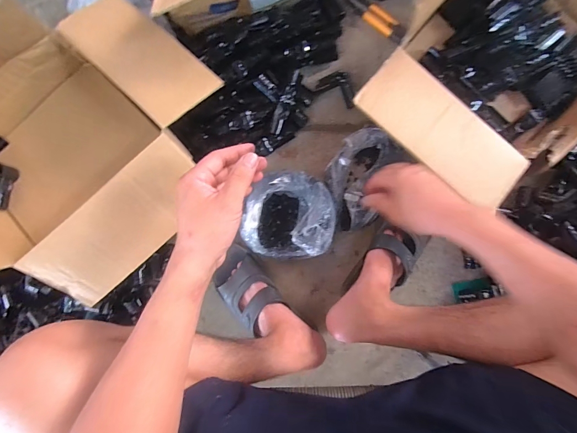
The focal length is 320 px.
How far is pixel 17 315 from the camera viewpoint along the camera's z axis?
619 millimetres

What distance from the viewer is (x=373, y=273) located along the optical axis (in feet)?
1.925

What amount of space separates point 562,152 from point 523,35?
0.236 metres

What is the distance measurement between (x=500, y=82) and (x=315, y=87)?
347 millimetres

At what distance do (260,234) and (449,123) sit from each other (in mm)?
399

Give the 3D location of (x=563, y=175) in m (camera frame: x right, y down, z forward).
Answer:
(0.547, -0.081, 0.640)

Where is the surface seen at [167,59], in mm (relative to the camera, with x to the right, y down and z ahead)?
(-215, -278, 569)

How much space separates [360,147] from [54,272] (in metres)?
0.587

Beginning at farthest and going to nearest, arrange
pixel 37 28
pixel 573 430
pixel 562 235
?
pixel 562 235, pixel 37 28, pixel 573 430

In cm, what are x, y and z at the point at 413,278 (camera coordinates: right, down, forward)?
(26.3, 13.0, 67.7)

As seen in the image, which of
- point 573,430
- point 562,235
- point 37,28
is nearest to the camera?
point 573,430

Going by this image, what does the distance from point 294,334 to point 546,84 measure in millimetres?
664

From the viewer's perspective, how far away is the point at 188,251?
1.033 ft

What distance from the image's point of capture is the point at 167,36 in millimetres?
582

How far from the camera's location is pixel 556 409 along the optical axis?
1.142ft

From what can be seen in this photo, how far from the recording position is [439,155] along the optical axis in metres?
0.545

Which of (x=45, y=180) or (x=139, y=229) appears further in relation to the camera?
(x=45, y=180)

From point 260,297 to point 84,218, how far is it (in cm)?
32.6

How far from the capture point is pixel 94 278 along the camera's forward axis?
1.747 ft

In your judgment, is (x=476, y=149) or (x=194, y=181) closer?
(x=194, y=181)

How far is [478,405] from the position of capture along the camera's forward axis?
381mm

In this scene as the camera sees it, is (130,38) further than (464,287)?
No

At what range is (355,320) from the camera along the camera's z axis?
0.554 metres
